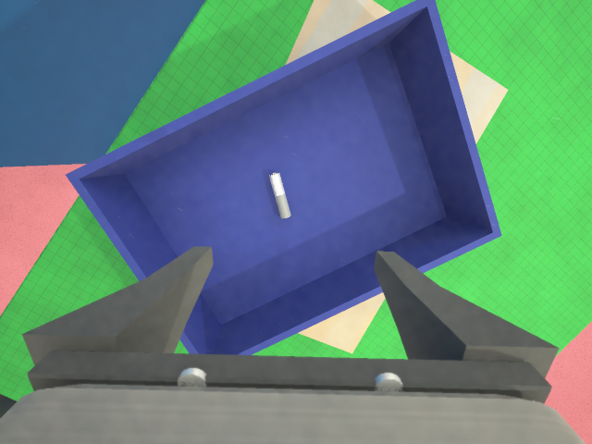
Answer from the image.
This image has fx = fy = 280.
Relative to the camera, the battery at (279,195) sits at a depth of 26.5 centimetres.
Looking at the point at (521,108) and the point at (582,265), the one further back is the point at (582,265).
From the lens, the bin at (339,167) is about 27.5 centimetres away.
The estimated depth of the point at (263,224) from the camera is 28.1 centimetres.
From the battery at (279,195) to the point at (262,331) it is 12.8 centimetres.
